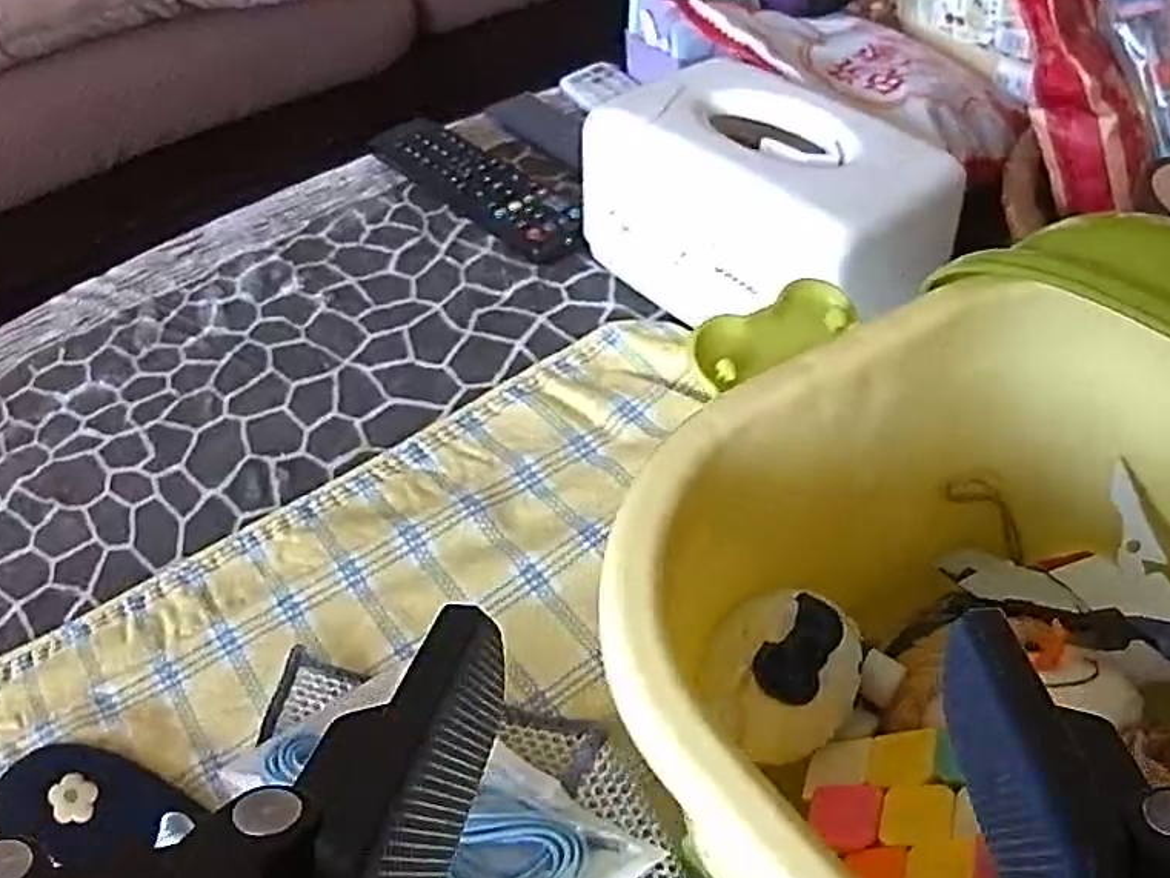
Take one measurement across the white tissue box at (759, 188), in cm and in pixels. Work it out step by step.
Physical size: about 18.8 cm
Edges: (583, 199), (964, 176)
Size in the image = sqrt((964 - 583)^2 + (199 - 176)^2) = 382 px
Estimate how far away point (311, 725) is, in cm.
28.1
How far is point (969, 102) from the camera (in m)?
0.555
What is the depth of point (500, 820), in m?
0.253
